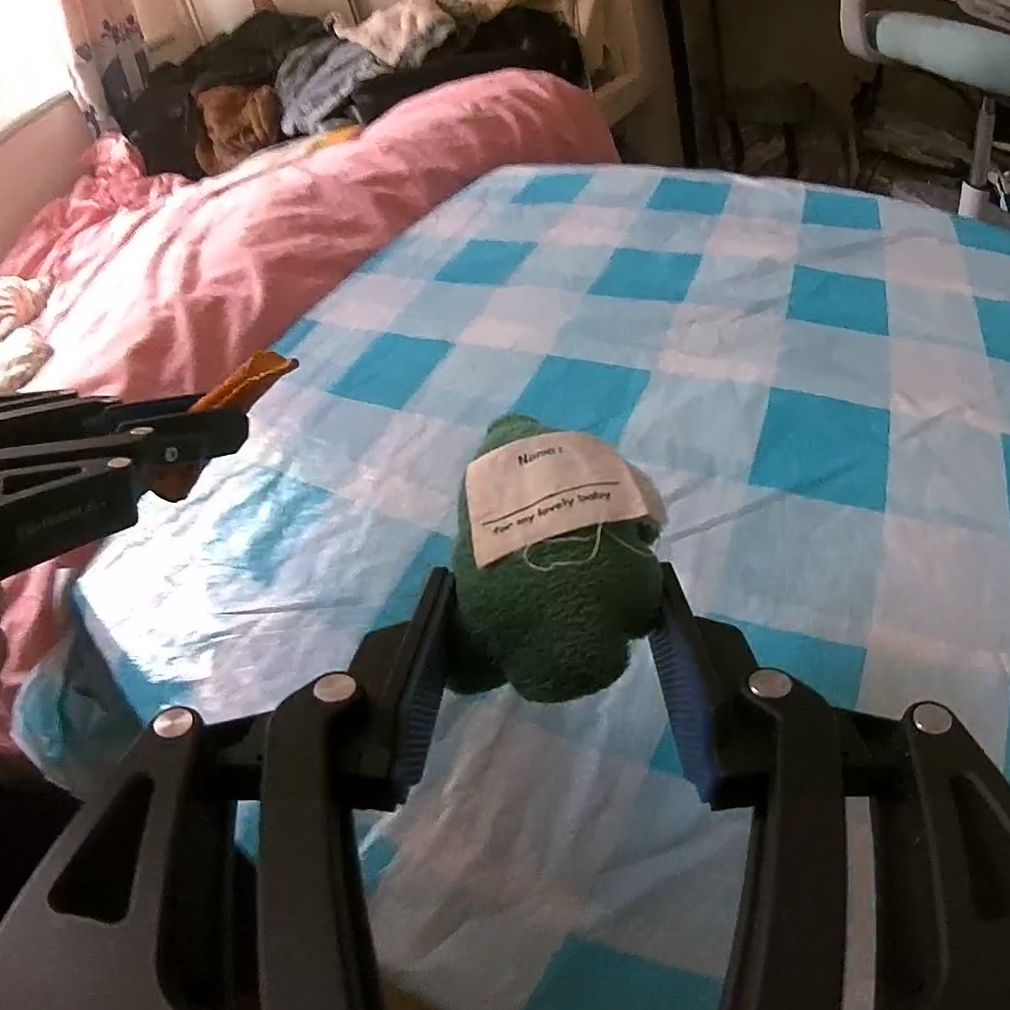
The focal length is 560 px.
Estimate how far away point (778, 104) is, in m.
1.102
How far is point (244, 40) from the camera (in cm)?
89.2
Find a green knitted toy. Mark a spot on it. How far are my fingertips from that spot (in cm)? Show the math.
Where the fingertips would meet: pixel (556, 600), depth ~ 12.9 cm
Green knitted toy: pixel (553, 615), depth ~ 9.3 cm
Ahead = object depth - fingertip depth = 9.3 - 12.9 = -3.6 cm
Right of the fingertips ~ -0.1 cm
Down from the fingertips ~ -0.7 cm
Distance = sqrt(ahead**2 + right**2 + down**2) = sqrt((-3.6)**2 + (-0.1)**2 + (-0.7)**2) = 3.7 cm
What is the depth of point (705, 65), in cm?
110.8
